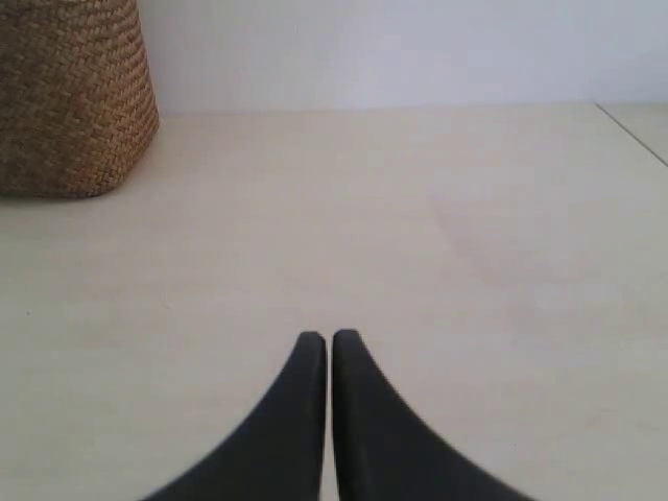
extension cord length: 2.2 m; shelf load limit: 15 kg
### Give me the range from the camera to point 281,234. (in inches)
17.7 in.

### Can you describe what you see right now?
I see a mostly bare, pale surface with a brown woven basket at the top left, a light wall behind, and my two dark gripper fingers at the bottom.

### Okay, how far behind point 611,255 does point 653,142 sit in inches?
Roughly 6.6 in farther from the camera.

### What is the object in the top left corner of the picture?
A brown woven basket

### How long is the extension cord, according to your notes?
2.2 m

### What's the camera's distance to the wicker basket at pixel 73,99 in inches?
Roughly 17.1 in.

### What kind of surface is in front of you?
A pale, flat, smooth surface

